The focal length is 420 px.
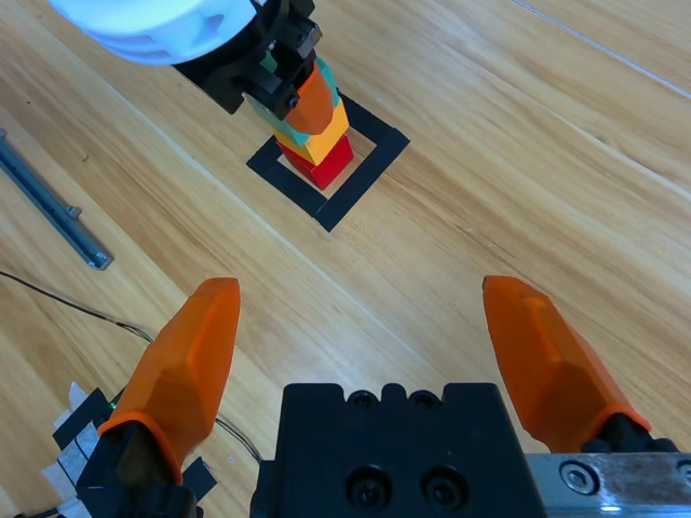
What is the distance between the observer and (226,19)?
0.451 ft

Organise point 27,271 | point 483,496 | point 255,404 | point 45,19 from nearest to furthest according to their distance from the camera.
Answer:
point 483,496, point 255,404, point 27,271, point 45,19

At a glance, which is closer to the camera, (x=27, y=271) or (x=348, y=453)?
(x=348, y=453)

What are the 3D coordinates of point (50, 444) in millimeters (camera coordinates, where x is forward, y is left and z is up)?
(354, 250, -149)

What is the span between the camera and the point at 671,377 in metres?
0.28

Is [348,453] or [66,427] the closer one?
[348,453]

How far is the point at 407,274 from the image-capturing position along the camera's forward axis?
1.083 feet

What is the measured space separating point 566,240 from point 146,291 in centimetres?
34.5

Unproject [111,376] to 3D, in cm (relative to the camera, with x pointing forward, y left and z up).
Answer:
(35.7, 19.8, -9.2)

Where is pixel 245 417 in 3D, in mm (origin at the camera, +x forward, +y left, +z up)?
(330, 78, -117)

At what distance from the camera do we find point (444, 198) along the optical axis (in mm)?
337

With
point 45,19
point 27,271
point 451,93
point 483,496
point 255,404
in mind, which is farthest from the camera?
point 45,19

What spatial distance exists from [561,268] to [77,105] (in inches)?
18.68

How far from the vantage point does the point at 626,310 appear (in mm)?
298

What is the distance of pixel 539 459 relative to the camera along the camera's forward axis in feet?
0.24

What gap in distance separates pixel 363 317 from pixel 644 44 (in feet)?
1.02

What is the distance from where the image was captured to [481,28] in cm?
36.1

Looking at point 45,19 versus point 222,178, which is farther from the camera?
point 45,19

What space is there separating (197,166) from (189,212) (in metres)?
0.04

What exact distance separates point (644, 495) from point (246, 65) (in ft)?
0.61

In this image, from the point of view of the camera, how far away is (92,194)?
39.7cm

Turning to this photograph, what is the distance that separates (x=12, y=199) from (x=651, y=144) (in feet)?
1.87

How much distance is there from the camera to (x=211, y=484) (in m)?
0.32
